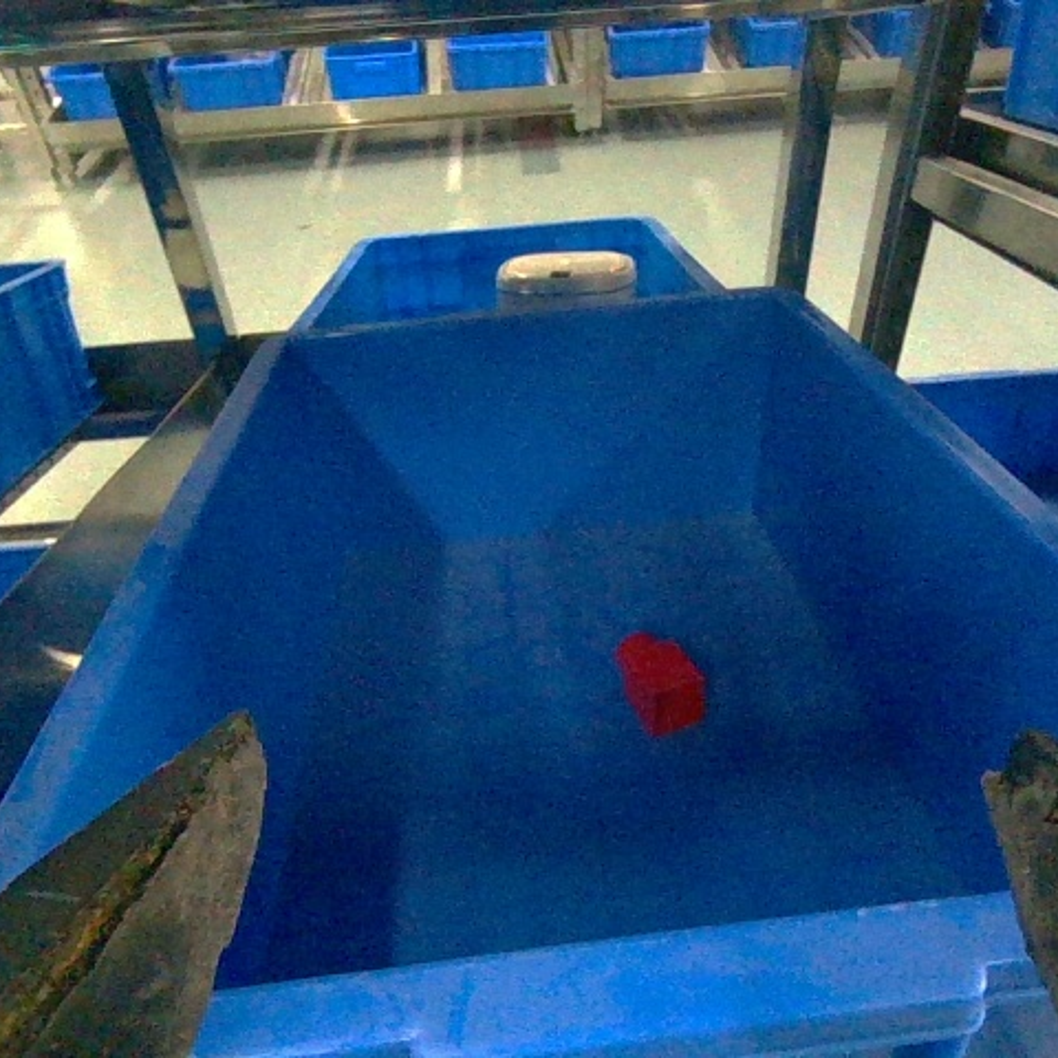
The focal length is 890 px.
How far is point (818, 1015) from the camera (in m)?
0.179
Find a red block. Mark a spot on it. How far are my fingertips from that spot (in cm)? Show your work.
Where the fingertips would meet: at (629, 747), depth ≈ 10.1 cm
Red block: at (664, 682), depth ≈ 47.7 cm
Ahead = object depth − fingertip depth = 47.7 − 10.1 = 37.6 cm
Right of the fingertips ≈ 5.2 cm
Down from the fingertips ≈ 5.0 cm
Total distance = √(ahead² + right² + down²) = √(37.6² + 5.2² + 5.0²) = 38.3 cm
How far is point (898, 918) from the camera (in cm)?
19.4
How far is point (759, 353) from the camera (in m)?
0.618
